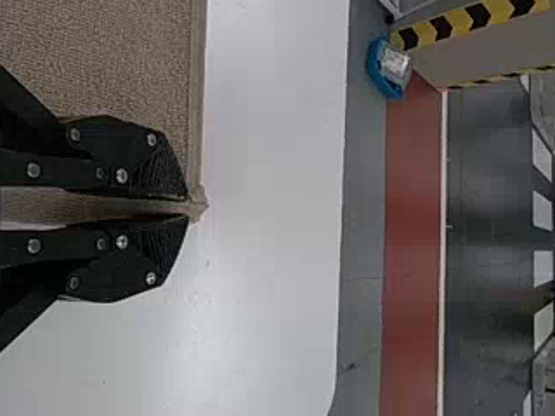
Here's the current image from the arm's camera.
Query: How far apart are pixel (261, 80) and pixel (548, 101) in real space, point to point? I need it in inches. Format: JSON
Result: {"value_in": 275.9}
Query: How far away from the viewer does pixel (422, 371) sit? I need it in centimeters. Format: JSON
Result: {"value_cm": 238.4}
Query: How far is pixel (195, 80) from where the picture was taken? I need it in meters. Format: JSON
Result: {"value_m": 0.254}
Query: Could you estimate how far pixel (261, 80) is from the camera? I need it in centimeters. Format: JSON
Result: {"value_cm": 31.4}
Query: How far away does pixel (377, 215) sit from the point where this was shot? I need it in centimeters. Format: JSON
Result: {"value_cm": 198.3}
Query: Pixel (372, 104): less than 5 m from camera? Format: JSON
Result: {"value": true}
